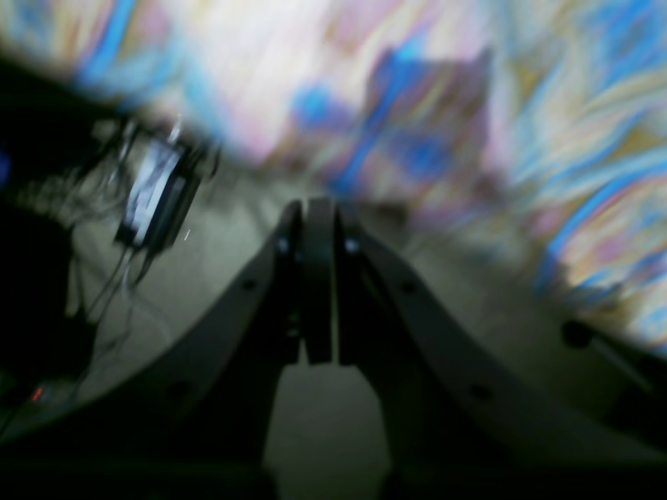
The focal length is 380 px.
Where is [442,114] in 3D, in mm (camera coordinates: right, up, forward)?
(37, 46, 129)

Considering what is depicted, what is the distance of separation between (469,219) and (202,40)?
10.9 centimetres

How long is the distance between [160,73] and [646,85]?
162 millimetres

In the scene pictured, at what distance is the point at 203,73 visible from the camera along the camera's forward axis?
12.1cm

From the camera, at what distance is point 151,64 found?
119 mm

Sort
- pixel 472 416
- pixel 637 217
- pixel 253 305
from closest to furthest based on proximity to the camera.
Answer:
pixel 472 416, pixel 253 305, pixel 637 217

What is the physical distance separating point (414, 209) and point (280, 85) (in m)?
0.063

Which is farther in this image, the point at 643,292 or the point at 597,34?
the point at 643,292

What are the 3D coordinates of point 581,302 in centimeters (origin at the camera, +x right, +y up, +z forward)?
(10.3, -2.2, 16.0)

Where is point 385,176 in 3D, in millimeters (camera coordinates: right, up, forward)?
(19, 26, 136)

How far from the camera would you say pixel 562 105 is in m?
0.130

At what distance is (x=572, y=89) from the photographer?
0.129 meters

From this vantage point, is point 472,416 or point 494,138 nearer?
point 472,416

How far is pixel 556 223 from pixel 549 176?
0.063 feet

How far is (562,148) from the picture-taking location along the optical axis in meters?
0.135

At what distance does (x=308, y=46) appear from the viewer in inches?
4.71

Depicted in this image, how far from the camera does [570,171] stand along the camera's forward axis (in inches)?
5.46

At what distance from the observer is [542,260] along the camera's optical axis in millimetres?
151

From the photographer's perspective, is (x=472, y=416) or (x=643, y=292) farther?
(x=643, y=292)

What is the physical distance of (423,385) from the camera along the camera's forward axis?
0.065m

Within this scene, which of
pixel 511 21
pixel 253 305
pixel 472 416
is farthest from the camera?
pixel 511 21

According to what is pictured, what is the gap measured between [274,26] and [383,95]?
0.132 ft

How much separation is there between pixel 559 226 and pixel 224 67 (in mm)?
133
